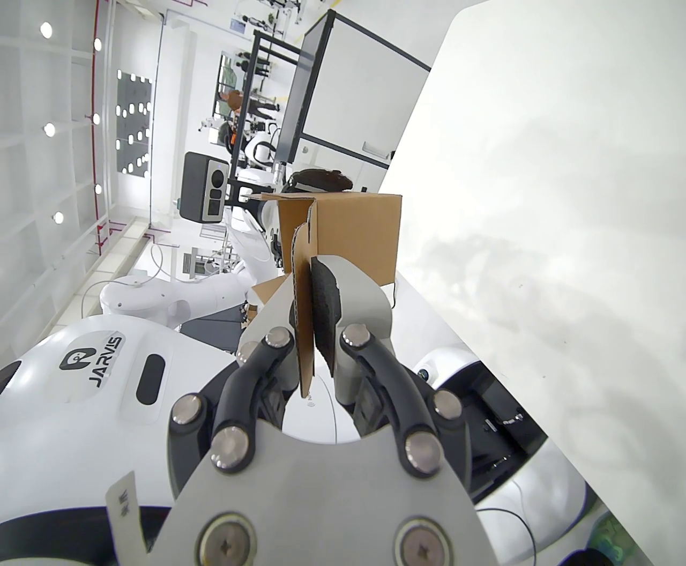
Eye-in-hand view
Operator: Taking the point at <334, 248> as the reference, how far behind it is the point at <519, 505> in depth in cm? Answer in JSON.
Robot: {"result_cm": 40.6}
Operator: Could you tell me how far apart the point at <519, 505> and the point at <334, 248> really are in cm? Answer in JSON.
Robot: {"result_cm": 86.6}
Operator: What's the range from the camera to the point at <191, 118> in cm? Answer in JSON.
Robot: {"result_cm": 562.8}
Operator: Where along the depth axis is the point at <187, 157>, counting from the camera in cm? Answer in JSON.
Robot: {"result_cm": 24.9}
